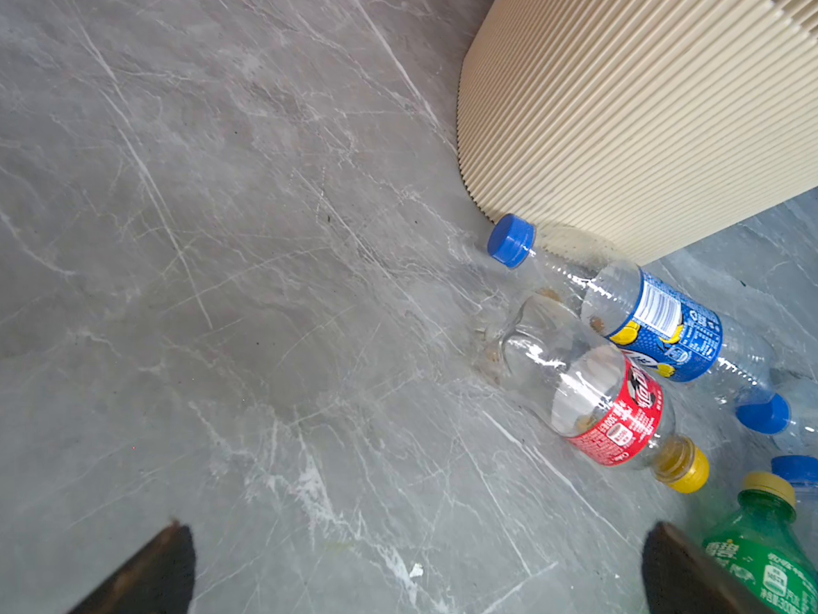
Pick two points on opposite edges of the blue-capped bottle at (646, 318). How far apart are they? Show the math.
True size ≈ 22.8 cm
Edges: (496, 225), (769, 394)
Size in pixels = √((769 - 496)² + (394 - 225)²) = 321 px
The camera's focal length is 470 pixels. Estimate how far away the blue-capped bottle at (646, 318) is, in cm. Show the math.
Depth = focal length × true size / size in pixels = 470 × 22.8 / 321 = 33.4 cm
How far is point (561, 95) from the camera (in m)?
0.27
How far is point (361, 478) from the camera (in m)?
0.25
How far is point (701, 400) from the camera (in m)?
0.38
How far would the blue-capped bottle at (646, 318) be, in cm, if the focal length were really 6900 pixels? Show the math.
Depth = focal length × true size / size in pixels = 6900 × 22.8 / 321 = 490.1 cm
